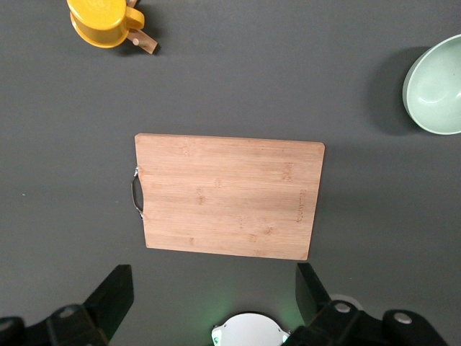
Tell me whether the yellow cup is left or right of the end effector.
left

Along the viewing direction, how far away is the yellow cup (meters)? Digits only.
0.346

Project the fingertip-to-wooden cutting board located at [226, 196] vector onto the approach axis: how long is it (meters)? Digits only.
0.356

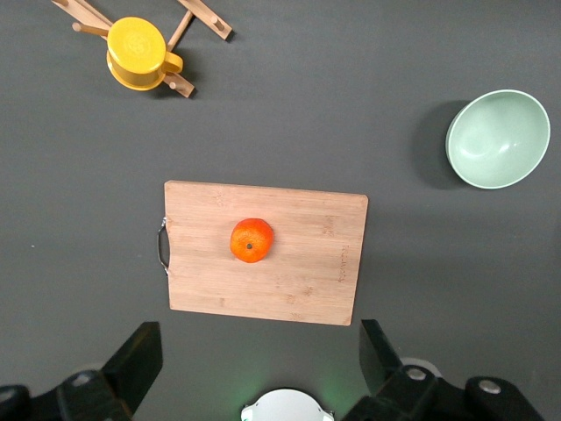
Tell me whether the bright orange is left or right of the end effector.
left

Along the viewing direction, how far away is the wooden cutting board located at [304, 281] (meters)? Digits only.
0.588

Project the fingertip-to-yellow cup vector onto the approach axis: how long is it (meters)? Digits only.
0.272

